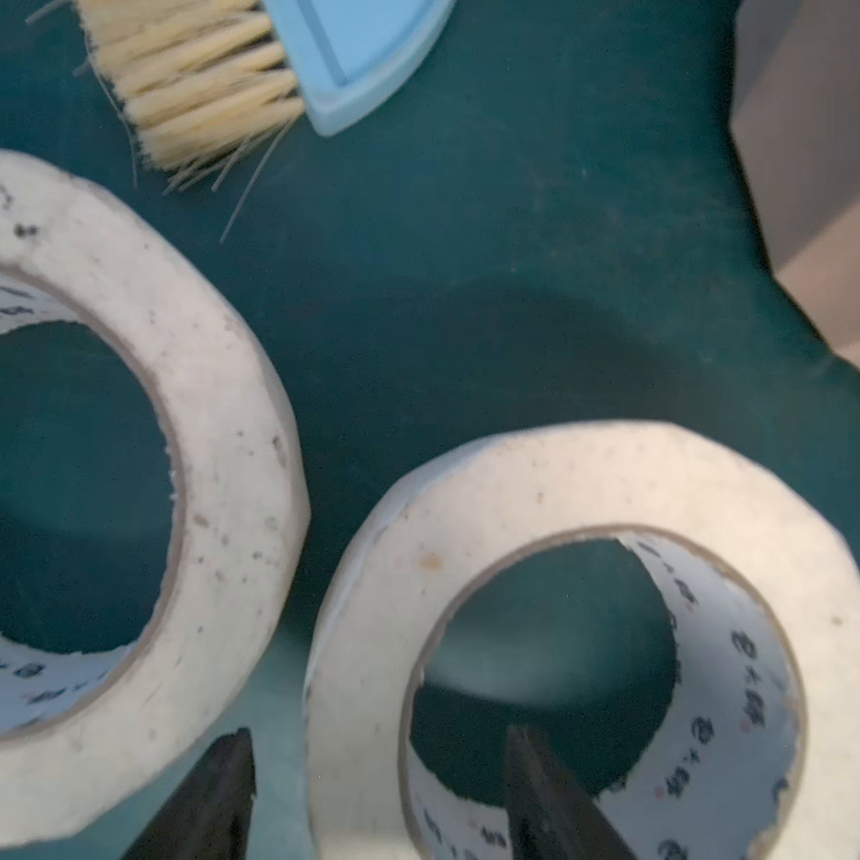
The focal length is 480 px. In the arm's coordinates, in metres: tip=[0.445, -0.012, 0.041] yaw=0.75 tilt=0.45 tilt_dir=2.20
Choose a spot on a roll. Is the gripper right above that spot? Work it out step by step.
Roll: pixel (760, 772)
Spot straight below the gripper: (385, 718)
Error right in the picture: about 0.078 m
Error up in the picture: about -0.014 m
Picture right, in the arm's axes = (cos(yaw), sin(yaw)) = (cos(0.75), sin(0.75)) = (0.732, 0.682)
Picture up, in the arm's axes = (-sin(yaw), cos(yaw)) = (-0.682, 0.732)
Move = error right * picture right + error up * picture up = 0.078 * (0.732, 0.682) + (-0.014) * (-0.682, 0.732) = (0.067, 0.043) m
Goal = tip + move = (0.445, -0.012) + (0.067, 0.043) = (0.512, 0.031) m
Length of the move = sqrt(0.067^2 + 0.043^2) = 0.080 m
Lined up (within 0.02 m)? 0.080 >= 0.02, so no
